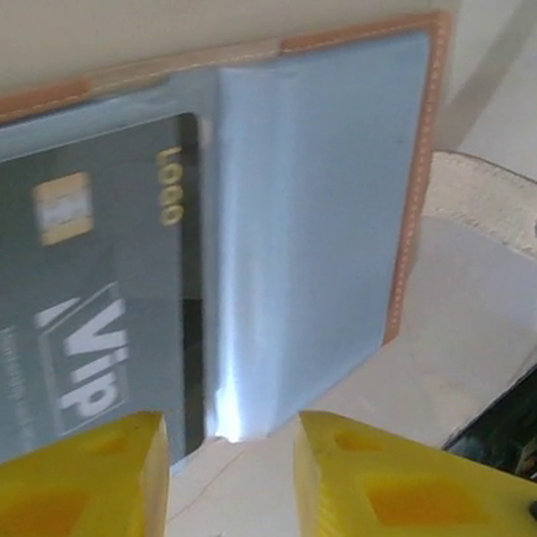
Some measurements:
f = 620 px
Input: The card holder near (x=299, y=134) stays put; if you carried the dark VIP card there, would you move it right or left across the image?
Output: Right
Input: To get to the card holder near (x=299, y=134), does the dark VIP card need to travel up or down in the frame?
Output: Up
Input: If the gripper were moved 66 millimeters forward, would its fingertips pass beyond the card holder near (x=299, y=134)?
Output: Yes
